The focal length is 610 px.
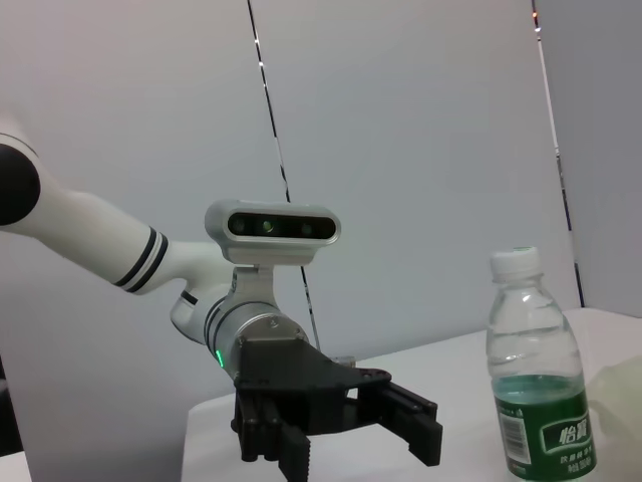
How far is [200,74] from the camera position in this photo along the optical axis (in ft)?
2.75

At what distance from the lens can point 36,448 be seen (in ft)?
2.60

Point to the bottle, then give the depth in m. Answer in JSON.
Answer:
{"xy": [533, 381], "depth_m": 0.396}

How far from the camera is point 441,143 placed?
2.928 feet

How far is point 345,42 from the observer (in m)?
0.87

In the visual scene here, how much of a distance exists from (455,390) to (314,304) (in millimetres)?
268

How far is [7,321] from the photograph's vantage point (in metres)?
0.78

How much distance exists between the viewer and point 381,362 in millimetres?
838

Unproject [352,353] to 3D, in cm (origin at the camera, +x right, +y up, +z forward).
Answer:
(3.6, -16.3, 89.1)

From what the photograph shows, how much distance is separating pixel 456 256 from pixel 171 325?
0.42m

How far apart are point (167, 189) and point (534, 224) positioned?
538mm

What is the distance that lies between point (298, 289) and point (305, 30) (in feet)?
1.20

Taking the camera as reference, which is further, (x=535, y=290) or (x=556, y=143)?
(x=556, y=143)

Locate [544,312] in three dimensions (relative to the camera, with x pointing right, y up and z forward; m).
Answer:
(0.142, -0.046, 0.402)

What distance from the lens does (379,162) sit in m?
0.88

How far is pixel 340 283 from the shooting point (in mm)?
884

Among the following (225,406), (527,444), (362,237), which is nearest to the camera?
(527,444)

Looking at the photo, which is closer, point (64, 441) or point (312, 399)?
point (312, 399)
